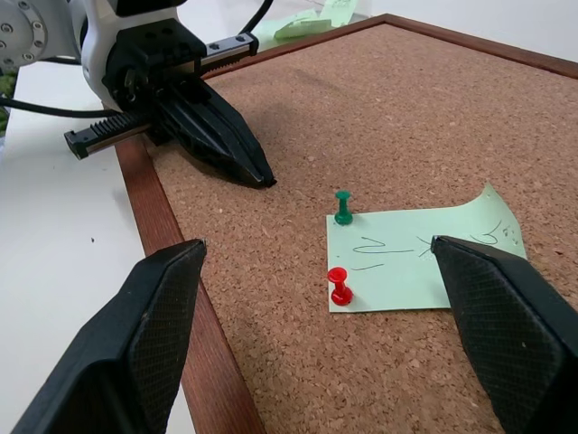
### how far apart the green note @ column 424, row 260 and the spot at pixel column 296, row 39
My estimate is 31.2 cm.

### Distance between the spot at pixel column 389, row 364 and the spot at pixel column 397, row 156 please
roughly 11.2 cm

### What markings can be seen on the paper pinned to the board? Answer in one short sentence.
It has dark, wavy handwritten scribbles on it.

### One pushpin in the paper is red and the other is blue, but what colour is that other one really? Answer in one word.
Green

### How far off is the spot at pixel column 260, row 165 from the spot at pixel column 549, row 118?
That's roughly 16.2 cm.

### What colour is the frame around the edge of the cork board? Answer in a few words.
reddish brown

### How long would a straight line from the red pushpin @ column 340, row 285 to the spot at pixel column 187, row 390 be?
About 6.0 cm apart.

